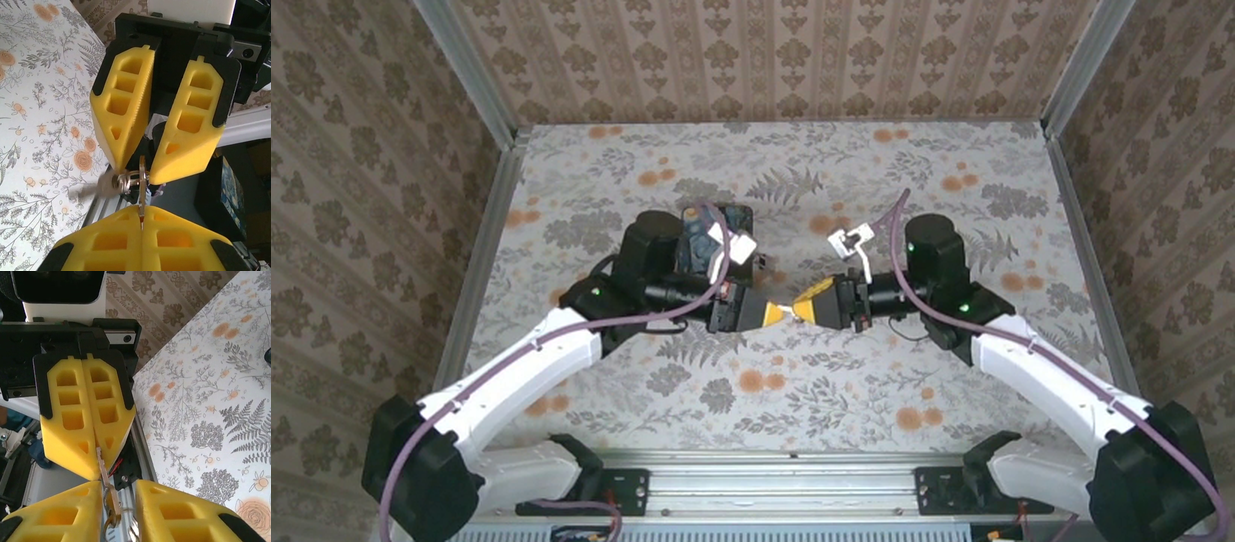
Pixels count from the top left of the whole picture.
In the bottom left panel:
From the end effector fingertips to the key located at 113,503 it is 0.7 cm.
